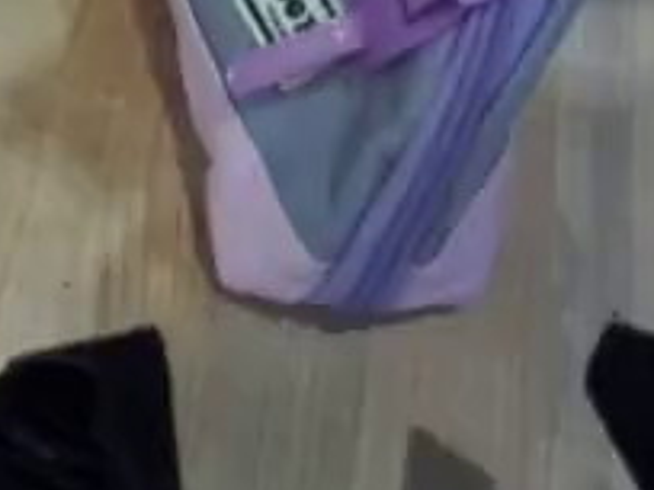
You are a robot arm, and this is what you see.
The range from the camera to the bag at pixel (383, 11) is 0.244 meters.
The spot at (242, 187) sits 0.270 meters from the camera.
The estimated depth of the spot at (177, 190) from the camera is 0.293 meters.
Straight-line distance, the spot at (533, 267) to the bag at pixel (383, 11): 0.101 meters.
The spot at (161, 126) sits 0.299 meters from the camera.
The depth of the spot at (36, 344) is 0.263 meters.
